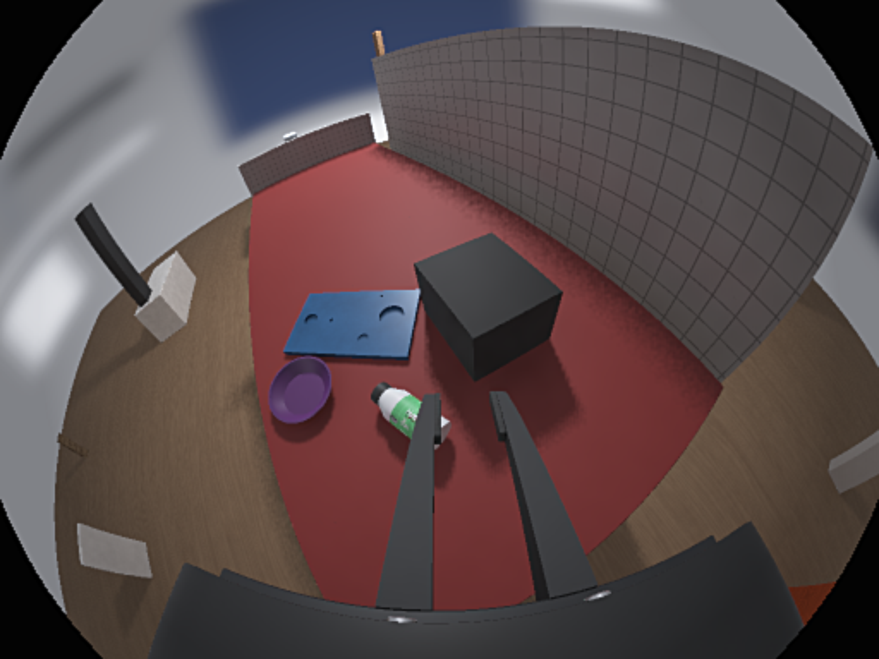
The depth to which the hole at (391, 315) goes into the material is 0.7 centimeters.
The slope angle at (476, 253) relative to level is 0°.
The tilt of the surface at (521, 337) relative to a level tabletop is 90°.
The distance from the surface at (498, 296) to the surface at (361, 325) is 22.7 centimeters.
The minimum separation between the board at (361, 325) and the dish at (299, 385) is 1.5 centimeters.
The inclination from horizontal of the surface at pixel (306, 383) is 0°.
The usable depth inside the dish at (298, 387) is 1.6 centimeters.
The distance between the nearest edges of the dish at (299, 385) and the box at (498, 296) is 16.9 centimeters.
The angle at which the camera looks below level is 51°.
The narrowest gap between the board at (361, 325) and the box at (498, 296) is 1.0 centimeters.
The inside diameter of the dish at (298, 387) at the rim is 10.2 centimeters.
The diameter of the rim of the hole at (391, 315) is 4.1 centimeters.
